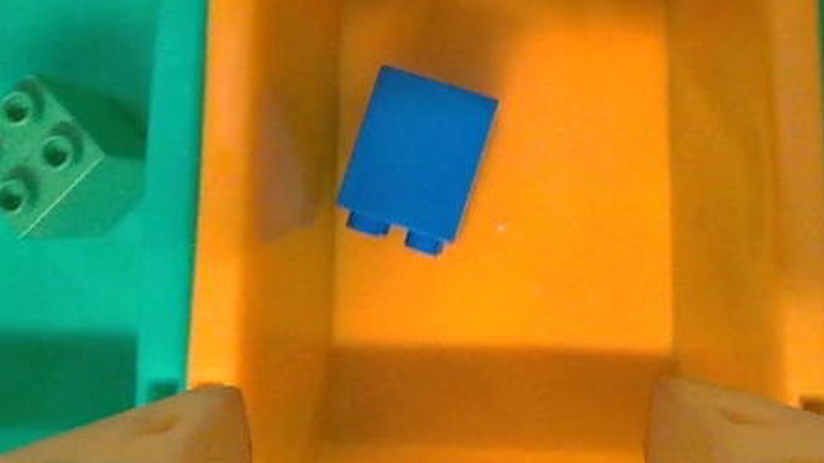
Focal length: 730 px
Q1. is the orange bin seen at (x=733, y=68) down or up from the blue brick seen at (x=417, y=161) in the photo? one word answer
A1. Up.

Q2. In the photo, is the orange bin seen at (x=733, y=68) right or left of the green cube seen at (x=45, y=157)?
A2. Right.

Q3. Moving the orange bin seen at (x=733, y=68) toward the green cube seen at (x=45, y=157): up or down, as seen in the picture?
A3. Down.

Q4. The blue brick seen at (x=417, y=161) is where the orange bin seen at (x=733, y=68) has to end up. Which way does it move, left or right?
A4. Left.

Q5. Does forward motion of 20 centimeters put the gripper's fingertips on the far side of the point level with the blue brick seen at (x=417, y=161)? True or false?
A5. True.

